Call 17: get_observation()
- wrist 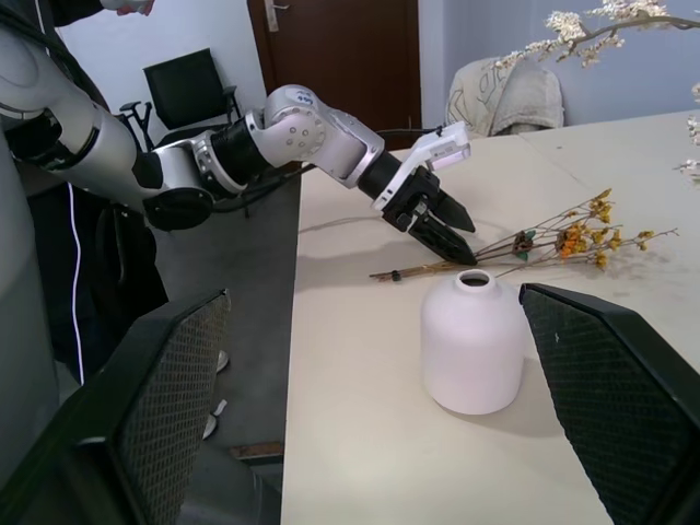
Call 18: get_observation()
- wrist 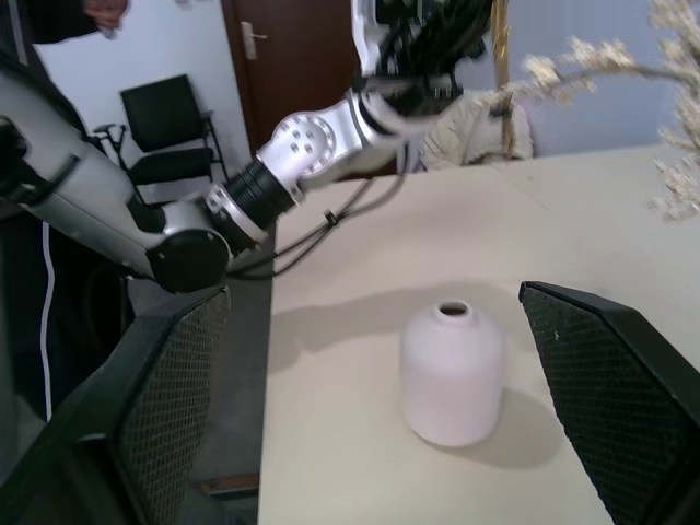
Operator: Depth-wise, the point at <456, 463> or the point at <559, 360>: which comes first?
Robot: The point at <559, 360>
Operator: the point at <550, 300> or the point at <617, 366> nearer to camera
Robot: The point at <617, 366>
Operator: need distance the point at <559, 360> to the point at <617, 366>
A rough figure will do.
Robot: About 2 centimeters
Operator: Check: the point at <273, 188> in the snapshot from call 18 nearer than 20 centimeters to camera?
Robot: Nope
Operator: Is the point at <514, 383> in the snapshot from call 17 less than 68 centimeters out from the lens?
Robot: Yep
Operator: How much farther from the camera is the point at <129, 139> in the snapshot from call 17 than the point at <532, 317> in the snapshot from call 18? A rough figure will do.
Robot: 28 centimeters
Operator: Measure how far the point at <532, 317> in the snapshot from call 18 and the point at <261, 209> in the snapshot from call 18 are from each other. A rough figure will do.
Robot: About 29 centimeters
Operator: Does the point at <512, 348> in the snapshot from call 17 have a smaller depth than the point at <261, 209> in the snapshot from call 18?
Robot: Yep
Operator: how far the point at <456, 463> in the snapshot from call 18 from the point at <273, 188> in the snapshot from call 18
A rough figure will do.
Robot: About 25 centimeters
